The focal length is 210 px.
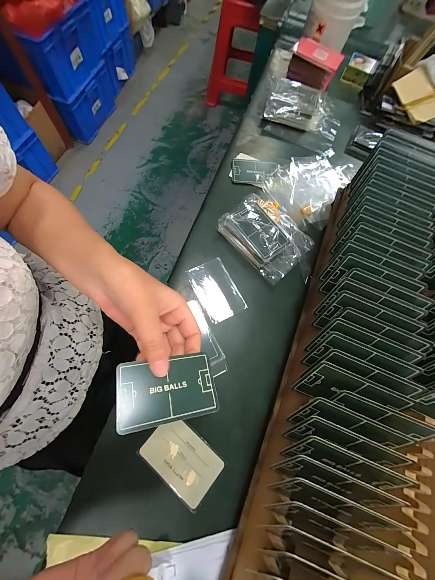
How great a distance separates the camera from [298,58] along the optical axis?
17.28 inches

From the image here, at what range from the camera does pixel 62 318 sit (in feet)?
1.016

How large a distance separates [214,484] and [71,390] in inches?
9.67

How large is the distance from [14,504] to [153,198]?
1.437m

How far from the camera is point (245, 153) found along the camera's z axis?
0.398 meters

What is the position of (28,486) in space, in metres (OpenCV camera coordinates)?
(-0.707, 0.733, 0.732)

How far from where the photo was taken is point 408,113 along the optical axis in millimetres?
430

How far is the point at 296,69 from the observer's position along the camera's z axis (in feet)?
1.480

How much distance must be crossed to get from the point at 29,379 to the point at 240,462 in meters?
0.289

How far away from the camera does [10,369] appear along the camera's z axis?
0.655ft

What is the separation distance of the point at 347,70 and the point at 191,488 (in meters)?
0.811

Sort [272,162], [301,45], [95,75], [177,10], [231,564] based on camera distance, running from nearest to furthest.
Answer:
[231,564]
[272,162]
[301,45]
[95,75]
[177,10]

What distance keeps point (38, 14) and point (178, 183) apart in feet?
2.635

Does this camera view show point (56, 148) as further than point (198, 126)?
No

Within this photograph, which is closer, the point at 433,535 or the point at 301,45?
the point at 433,535

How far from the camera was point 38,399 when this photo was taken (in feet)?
0.916

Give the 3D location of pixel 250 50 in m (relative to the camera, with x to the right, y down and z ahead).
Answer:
(0.234, -1.757, 1.601)

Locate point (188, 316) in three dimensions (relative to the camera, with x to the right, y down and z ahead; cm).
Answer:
(-3.3, 3.0, 22.5)

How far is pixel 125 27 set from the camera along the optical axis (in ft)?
4.215

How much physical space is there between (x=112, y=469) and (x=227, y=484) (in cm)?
12.9

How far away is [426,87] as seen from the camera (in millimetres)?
430

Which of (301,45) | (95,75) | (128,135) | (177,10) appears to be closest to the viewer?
(301,45)

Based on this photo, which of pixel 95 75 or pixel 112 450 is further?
pixel 95 75
